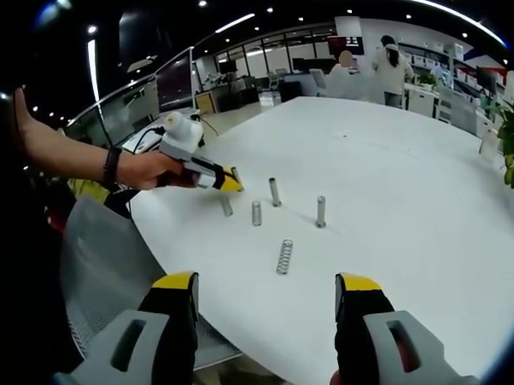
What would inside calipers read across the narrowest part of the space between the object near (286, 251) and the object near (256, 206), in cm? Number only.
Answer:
6.1
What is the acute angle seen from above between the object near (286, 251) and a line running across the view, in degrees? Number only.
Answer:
73
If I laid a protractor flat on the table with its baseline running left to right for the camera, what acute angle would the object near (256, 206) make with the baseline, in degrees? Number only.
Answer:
90
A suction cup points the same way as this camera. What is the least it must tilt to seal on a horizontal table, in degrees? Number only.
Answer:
53
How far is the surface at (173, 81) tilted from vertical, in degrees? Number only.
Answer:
12
